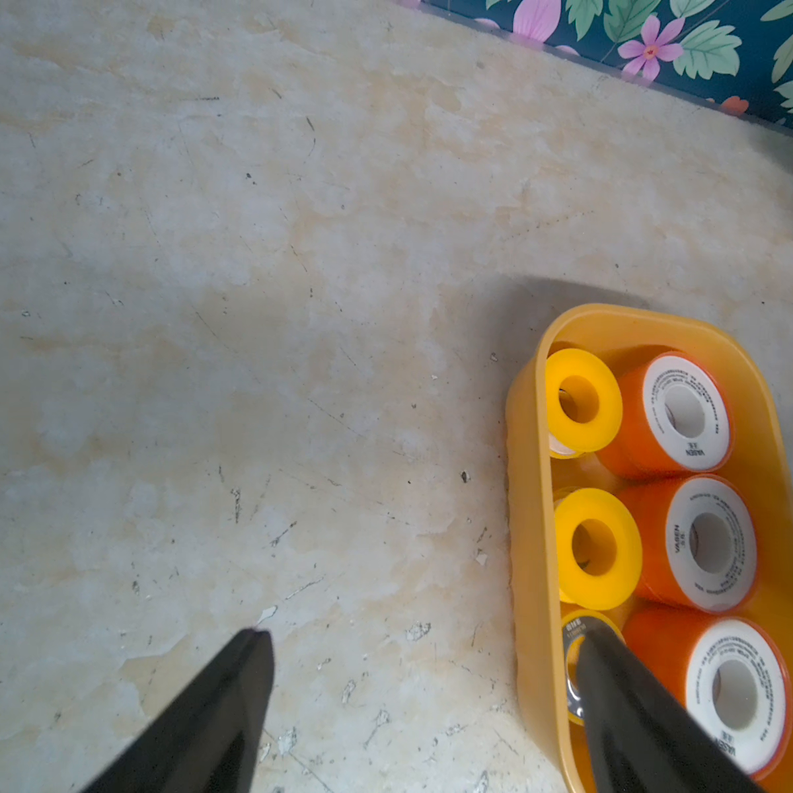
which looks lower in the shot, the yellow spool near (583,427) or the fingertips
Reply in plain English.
The fingertips are lower in the shot.
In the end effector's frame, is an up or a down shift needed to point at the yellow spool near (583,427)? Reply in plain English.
Go down.
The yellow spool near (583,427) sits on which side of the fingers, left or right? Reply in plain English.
It's right for the yellow spool near (583,427).
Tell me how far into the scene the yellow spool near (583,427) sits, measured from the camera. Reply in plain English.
Somewhere near 25.3 cm.
